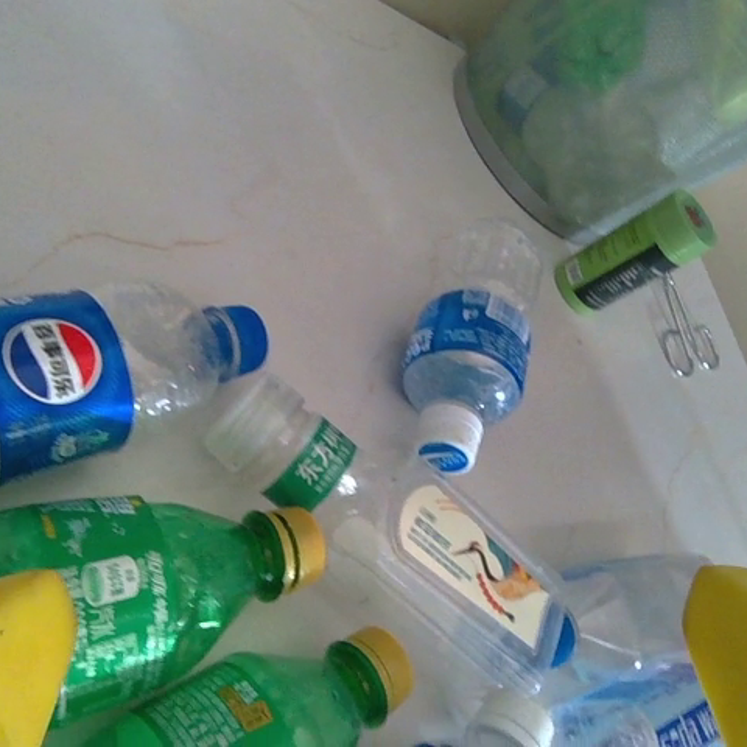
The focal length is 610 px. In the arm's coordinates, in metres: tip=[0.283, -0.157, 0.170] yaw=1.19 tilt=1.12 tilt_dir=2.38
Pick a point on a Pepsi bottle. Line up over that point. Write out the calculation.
Pepsi bottle: at (39, 382)
Going straight down, the gripper lands at: (150, 659)
Error right in the image ~ -0.045 m
Error up in the image ~ 0.070 m
Image right, in the arm's axes = (cos(yaw), sin(yaw)) = (cos(1.19), sin(1.19)) = (0.372, 0.928)
Image up, in the arm's axes = (-sin(yaw), cos(yaw)) = (-0.928, 0.372)
Move = error right * image right + error up * image up = -0.045 * (0.372, 0.928) + 0.070 * (-0.928, 0.372) = (-0.082, -0.016) m
New position = tip + move = (0.283, -0.157) + (-0.082, -0.016) = (0.201, -0.173) m
Distance to move = sqrt((-0.082)**2 + (-0.016)**2) = 0.084 m
Already lined up (within 0.02 m)? 0.084 >= 0.02, so no
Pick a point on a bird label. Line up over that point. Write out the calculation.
Bird label: at (475, 568)
Going straight down, the gripper lands at: (150, 659)
Error right in the image ~ 0.119 m
Error up in the image ~ 0.039 m
Image right, in the arm's axes = (cos(yaw), sin(yaw)) = (cos(1.19), sin(1.19)) = (0.372, 0.928)
Image up, in the arm's axes = (-sin(yaw), cos(yaw)) = (-0.928, 0.372)
Move = error right * image right + error up * image up = 0.119 * (0.372, 0.928) + 0.039 * (-0.928, 0.372) = (0.008, 0.125) m
New position = tip + move = (0.283, -0.157) + (0.008, 0.125) = (0.291, -0.032) m
Distance to move = sqrt(0.008**2 + 0.125**2) = 0.125 m
Already lined up (within 0.02 m)? 0.125 >= 0.02, so no
